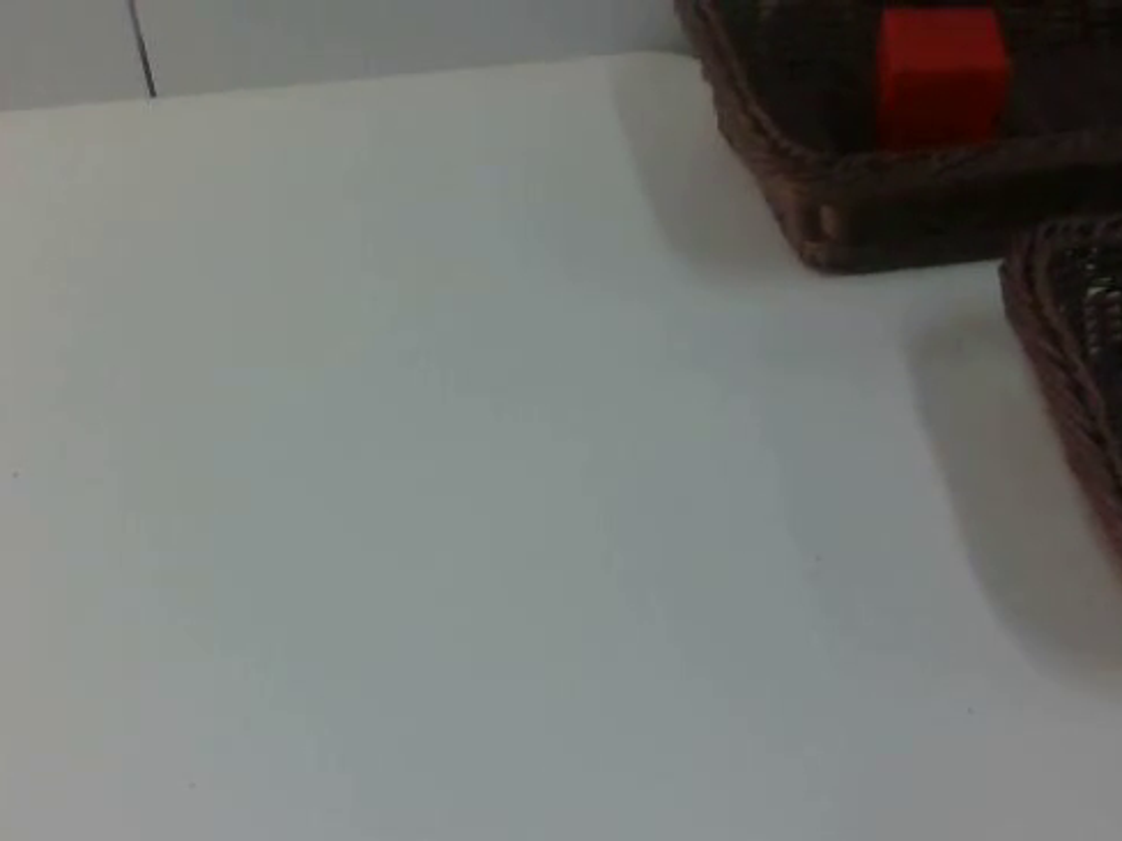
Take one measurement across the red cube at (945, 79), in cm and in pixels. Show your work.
Actual size ≈ 5.3 cm
Edge pixels: (879, 79), (1008, 79)
Size in the image = 1008 − 879 = 129 px
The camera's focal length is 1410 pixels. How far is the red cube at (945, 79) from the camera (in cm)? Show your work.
Distance from the camera = focal length × actual size / size in the image = 1410 × 5.3 / 129 = 57.9 cm
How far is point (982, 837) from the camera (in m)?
0.441
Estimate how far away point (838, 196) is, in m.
0.560
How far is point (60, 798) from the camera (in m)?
0.465
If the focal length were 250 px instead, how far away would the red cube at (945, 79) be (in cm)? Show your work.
Distance from the camera = focal length × actual size / size in the image = 250 × 5.3 / 129 = 10.3 cm
